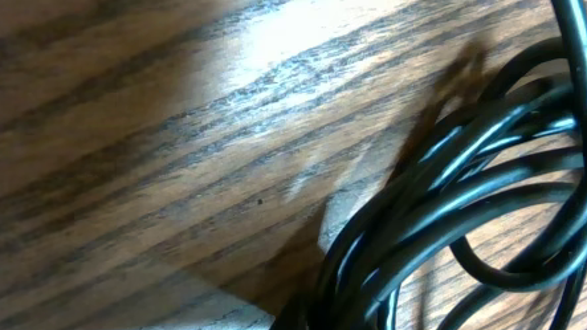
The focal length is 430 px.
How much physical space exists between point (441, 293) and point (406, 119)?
54 mm

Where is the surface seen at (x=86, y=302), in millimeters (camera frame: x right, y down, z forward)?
(-36, 24, 79)

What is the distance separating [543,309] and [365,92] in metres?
0.109

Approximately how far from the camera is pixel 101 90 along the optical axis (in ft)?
0.216

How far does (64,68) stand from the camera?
2.48 inches

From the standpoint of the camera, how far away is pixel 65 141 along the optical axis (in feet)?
0.220

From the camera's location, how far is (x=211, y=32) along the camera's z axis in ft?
0.221

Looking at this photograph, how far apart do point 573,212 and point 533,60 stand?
0.116 ft

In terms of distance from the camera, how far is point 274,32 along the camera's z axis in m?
0.071

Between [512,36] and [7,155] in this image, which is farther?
[512,36]

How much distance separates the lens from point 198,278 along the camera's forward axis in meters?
0.085

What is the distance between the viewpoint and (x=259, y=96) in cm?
7.4

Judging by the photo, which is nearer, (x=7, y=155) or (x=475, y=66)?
(x=7, y=155)

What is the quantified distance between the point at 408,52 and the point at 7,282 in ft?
0.261

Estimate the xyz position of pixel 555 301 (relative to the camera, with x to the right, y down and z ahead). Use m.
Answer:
(0.088, 0.046, 0.137)

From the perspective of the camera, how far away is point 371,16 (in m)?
0.075

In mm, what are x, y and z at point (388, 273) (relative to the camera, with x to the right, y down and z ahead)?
(17, 20, 76)

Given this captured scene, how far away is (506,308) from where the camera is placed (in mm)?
128

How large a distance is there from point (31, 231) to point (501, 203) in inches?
3.14

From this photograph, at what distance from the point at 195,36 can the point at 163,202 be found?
29 mm
